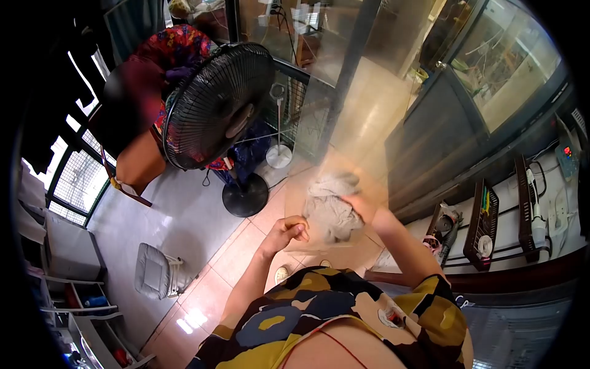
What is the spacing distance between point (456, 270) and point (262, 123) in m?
1.566

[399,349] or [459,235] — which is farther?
[459,235]

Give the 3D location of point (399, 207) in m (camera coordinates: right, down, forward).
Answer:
(0.769, 0.117, 1.417)

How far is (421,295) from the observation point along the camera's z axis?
10.91 inches

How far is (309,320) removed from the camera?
212 millimetres

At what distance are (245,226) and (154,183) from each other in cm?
99.7

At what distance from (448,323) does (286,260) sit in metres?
1.281

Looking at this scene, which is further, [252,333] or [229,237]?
[229,237]

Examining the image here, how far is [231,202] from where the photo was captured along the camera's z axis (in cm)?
151.8

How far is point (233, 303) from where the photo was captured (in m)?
0.347

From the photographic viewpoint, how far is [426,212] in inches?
43.85

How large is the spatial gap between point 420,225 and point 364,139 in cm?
79.5

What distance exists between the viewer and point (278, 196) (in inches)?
58.23

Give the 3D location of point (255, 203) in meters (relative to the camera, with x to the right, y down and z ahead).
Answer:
(-0.401, 0.084, 1.471)

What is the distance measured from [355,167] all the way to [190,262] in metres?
1.593

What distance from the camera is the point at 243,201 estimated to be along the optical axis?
1481 millimetres

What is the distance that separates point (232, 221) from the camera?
1.429 meters

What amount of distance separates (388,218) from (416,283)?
16.9cm

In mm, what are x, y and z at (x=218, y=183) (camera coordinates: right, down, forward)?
(-735, -79, 1482)

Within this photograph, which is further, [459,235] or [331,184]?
[459,235]

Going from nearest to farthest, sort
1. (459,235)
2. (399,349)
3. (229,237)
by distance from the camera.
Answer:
(399,349) → (459,235) → (229,237)

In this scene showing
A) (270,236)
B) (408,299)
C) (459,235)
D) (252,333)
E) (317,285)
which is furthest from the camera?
(459,235)

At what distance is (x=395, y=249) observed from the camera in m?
0.375
